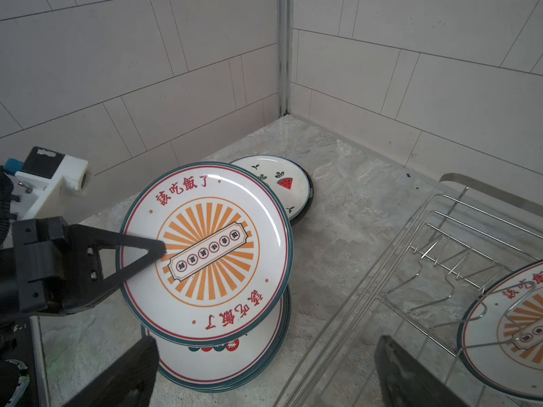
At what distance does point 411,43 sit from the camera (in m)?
0.465

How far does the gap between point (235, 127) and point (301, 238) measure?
425mm

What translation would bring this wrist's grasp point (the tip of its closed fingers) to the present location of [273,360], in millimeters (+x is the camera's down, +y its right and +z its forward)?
(138, 8, 199)

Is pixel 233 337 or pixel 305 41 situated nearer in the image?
pixel 233 337

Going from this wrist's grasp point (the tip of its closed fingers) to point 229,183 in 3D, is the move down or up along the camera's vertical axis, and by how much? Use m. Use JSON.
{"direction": "up", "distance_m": 0.077}

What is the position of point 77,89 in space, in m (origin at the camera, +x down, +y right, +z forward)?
(-0.200, -0.364, 0.424)

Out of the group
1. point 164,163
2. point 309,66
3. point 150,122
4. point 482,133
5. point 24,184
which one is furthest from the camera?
point 309,66

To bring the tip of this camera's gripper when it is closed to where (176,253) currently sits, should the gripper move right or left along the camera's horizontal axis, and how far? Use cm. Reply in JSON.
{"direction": "left", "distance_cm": 9.8}

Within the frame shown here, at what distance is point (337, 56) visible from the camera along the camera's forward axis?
582 mm

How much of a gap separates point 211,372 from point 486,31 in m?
0.607

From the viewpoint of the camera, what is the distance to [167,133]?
57.2 cm

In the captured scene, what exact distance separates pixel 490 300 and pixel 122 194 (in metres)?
0.727

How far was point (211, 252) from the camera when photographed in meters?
0.246

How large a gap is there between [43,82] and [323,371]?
0.617 m

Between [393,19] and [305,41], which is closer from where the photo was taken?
[393,19]

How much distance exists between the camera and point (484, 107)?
1.404ft

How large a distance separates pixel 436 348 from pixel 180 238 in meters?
0.351

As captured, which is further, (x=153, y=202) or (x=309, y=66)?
(x=309, y=66)

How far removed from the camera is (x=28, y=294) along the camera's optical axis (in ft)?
0.479

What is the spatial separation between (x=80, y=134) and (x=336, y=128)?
0.616m

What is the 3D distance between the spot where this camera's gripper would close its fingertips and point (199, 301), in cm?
15.7

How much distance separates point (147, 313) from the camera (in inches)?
8.26

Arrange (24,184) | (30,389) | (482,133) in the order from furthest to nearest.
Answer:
(482,133) → (30,389) → (24,184)

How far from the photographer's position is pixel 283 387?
10.65 inches

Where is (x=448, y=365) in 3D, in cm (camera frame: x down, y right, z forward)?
(19.2, 22.3, 28.7)

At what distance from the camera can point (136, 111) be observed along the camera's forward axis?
50.6 centimetres

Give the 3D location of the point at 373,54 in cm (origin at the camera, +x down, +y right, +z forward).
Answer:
(-29.6, 21.5, 52.1)
